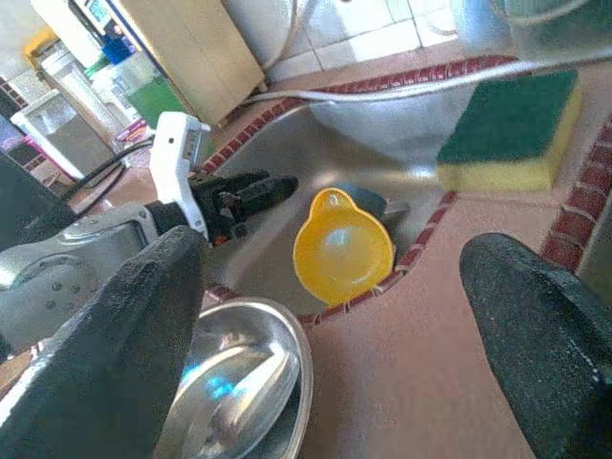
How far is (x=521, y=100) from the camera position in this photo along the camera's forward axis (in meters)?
0.254

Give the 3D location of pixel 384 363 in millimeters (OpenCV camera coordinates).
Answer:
(39, 70, 192)

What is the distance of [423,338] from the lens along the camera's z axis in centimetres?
19.2

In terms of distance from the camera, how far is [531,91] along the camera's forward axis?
0.256 meters

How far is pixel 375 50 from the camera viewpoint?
54.3 cm

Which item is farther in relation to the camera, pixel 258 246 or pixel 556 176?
pixel 258 246

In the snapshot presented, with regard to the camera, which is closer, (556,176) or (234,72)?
(556,176)

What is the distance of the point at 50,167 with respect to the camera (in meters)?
0.918

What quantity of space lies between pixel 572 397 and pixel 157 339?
70 mm

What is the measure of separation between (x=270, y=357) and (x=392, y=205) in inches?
14.61

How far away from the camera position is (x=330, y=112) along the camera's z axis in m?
0.557

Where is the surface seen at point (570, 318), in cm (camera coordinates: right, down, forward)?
(4.3, 1.6, 6.3)

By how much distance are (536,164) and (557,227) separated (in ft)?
0.121

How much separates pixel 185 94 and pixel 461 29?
403 millimetres

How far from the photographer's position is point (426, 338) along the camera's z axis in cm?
19.2

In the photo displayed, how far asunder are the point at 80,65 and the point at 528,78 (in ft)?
3.337

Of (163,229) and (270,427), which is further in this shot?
(163,229)

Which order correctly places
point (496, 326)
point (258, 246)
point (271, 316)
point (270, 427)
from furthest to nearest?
point (258, 246)
point (271, 316)
point (270, 427)
point (496, 326)

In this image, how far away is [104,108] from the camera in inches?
37.89

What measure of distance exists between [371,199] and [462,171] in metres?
0.232

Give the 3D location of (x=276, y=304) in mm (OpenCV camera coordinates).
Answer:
(-18, 47, 225)

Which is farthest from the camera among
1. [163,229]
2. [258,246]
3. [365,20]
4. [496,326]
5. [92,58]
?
[92,58]

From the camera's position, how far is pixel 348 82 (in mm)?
533
